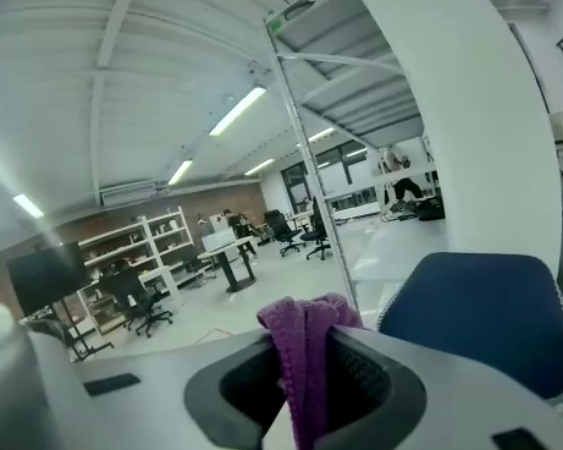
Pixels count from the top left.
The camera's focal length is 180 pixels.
The Euclidean distance from the purple cloth at (x=307, y=340) to the surface at (x=222, y=93) measures 327.4 centimeters.
From where the picture was taken, the surface at (x=316, y=69) is about 104.5 centimeters away.
Measured from the camera, the surface at (x=222, y=93) is 248.6 centimeters away.
Along the camera's viewing axis, the surface at (x=390, y=273) is 74.0 centimeters out.
For the surface at (x=197, y=98) versus the purple cloth at (x=307, y=340), closer to the camera is the purple cloth at (x=307, y=340).
